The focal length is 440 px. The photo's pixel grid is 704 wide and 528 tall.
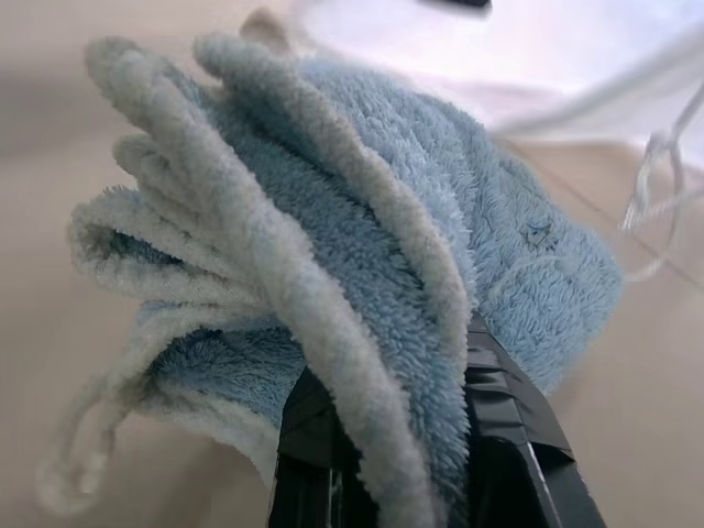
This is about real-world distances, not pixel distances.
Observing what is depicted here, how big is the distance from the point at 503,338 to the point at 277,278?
0.202ft

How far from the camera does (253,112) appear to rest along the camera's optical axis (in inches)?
2.54

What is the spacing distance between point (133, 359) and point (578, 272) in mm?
99

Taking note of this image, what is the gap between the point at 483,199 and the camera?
0.102 m

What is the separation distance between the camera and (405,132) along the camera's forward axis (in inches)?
3.11

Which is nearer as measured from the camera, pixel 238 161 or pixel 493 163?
pixel 238 161

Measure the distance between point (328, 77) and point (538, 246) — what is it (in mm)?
64

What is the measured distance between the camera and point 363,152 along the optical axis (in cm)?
6.0

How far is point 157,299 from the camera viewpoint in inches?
3.19

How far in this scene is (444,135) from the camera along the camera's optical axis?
9.8cm

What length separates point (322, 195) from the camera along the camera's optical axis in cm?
6.1

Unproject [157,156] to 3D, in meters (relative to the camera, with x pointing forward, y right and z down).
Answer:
(0.067, -0.029, -0.017)

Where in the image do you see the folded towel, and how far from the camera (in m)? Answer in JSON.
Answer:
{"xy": [331, 221], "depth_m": 0.060}

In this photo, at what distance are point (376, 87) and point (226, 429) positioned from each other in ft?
0.242

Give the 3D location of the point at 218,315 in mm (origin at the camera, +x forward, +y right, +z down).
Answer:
(77, -23, 9)

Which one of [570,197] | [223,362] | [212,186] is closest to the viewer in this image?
[212,186]

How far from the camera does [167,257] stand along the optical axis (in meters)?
0.079

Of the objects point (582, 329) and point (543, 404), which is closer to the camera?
point (543, 404)
